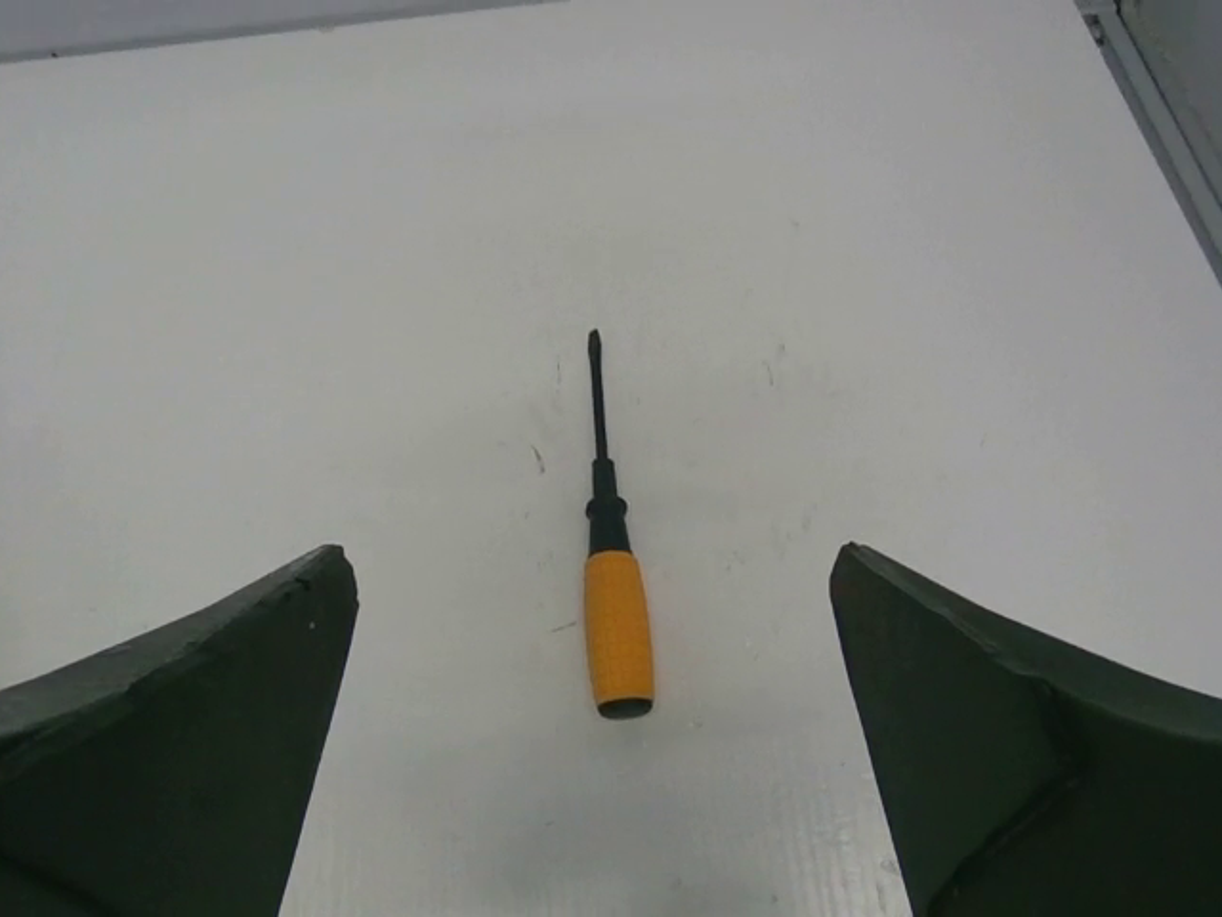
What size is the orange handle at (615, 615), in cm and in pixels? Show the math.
Actual size ~ 5.7 cm
Opposite edges: (609, 550), (626, 717)
Size in pixels = sqrt((626 - 609)**2 + (717 - 550)**2) = 168 px
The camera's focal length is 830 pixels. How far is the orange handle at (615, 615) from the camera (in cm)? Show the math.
Distance = focal length * actual size / size in pixels = 830 * 5.7 / 168 = 28.2 cm
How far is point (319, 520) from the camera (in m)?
0.324
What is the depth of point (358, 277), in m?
0.377
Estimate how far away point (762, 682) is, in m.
0.285
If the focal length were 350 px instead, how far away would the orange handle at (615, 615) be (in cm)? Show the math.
Distance = focal length * actual size / size in pixels = 350 * 5.7 / 168 = 11.9 cm
